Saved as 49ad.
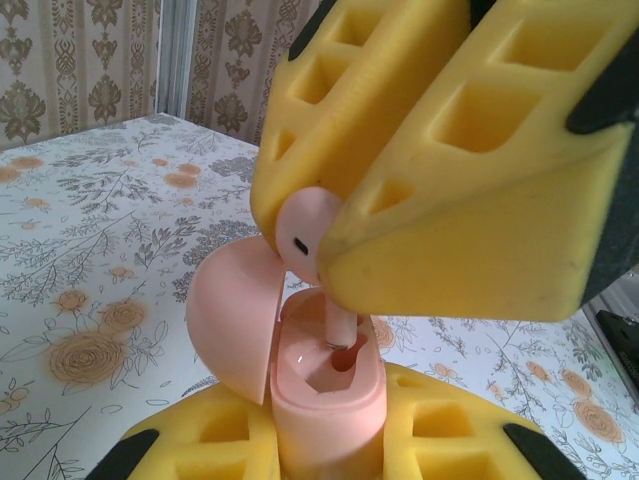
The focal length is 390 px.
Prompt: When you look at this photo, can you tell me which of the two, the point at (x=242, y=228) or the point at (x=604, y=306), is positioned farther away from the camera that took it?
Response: The point at (x=604, y=306) lies farther out.

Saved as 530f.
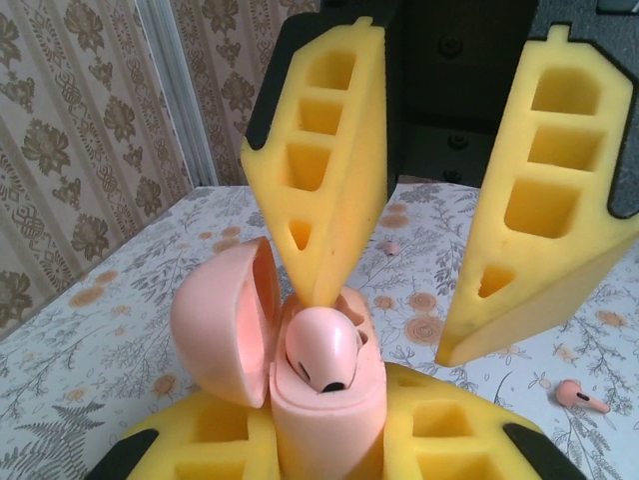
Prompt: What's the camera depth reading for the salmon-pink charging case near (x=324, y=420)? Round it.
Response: Roughly 2 inches from the viewpoint.

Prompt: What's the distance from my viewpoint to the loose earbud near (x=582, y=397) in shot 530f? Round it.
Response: I'd estimate 11 inches.

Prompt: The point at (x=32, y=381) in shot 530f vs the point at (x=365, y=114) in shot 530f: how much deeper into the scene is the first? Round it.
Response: That's about 11 inches.

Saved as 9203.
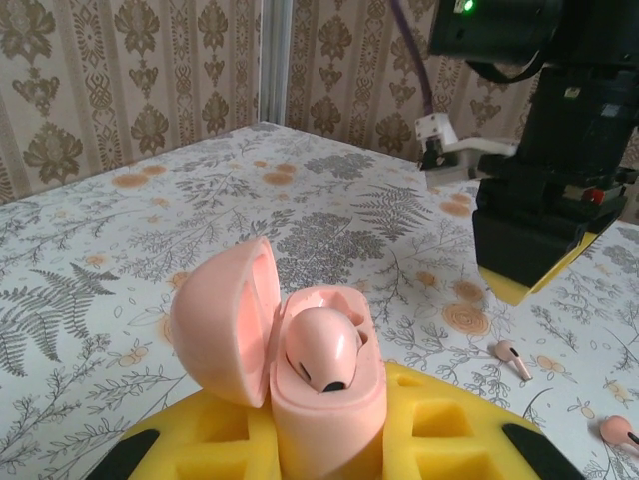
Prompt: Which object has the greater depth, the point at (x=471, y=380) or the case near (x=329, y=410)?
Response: The farther one is the point at (x=471, y=380).

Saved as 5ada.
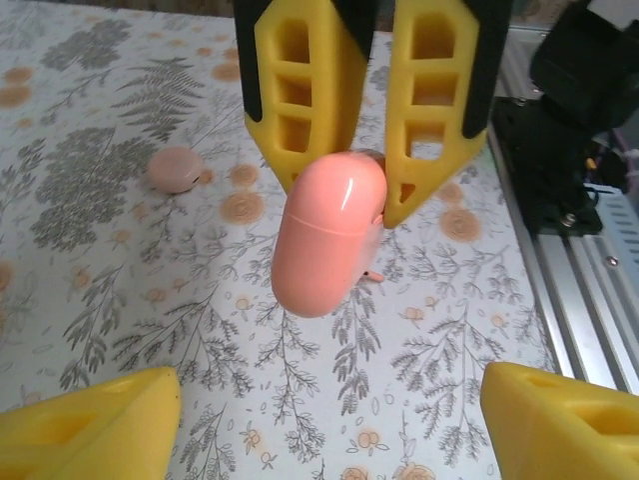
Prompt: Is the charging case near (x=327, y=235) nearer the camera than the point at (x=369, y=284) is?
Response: yes

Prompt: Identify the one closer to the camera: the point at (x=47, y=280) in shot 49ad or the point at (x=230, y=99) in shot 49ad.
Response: The point at (x=47, y=280) in shot 49ad, I think.

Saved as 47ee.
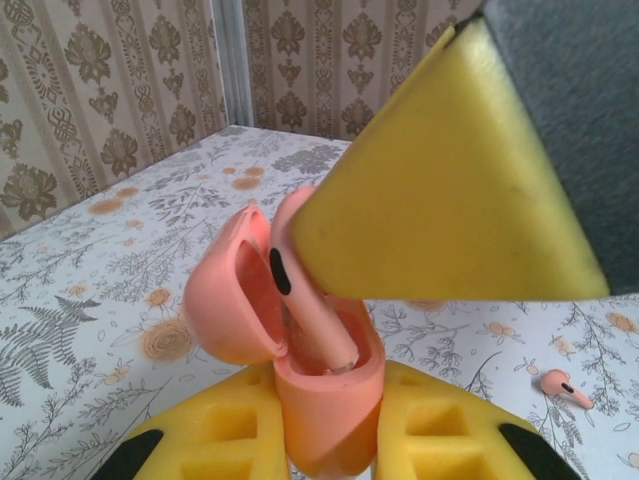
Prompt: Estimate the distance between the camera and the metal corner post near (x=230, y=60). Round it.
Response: Its depth is about 29 inches.

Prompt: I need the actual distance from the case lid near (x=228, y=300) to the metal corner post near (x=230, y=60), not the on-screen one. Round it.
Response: It comes to 31 inches.

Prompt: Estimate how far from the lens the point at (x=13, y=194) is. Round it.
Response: Roughly 18 inches.

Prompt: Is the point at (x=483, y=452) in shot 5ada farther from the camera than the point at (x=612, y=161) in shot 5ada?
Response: no

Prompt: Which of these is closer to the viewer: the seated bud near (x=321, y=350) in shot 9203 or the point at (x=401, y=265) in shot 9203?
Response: The seated bud near (x=321, y=350) in shot 9203, I think.

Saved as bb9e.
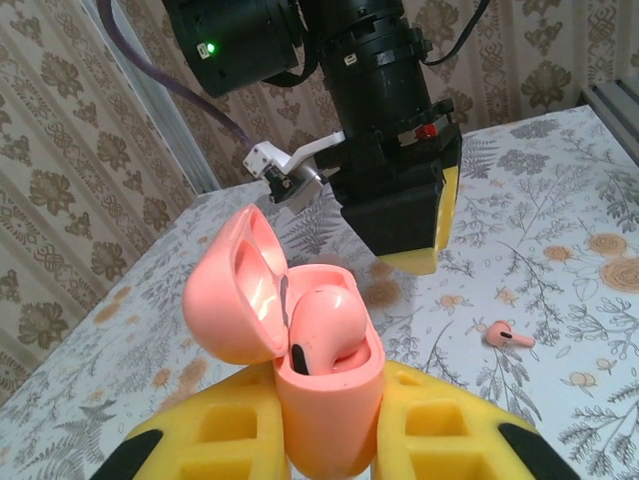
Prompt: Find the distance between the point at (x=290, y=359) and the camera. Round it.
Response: It's about 3 inches away.

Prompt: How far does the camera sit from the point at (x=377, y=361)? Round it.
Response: Its depth is about 3 inches.

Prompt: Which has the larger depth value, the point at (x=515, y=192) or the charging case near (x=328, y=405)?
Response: Probably the point at (x=515, y=192).

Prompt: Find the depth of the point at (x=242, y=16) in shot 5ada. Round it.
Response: I'd estimate 4 inches.

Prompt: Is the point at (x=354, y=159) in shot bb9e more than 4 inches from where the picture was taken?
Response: yes

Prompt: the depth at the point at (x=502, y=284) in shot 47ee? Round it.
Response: Roughly 2 inches.

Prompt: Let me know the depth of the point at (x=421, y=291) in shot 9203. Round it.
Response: Estimated at 14 inches.

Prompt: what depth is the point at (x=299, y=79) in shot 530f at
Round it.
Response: Estimated at 3 inches.

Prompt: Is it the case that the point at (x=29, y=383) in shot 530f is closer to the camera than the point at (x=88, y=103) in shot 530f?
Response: yes

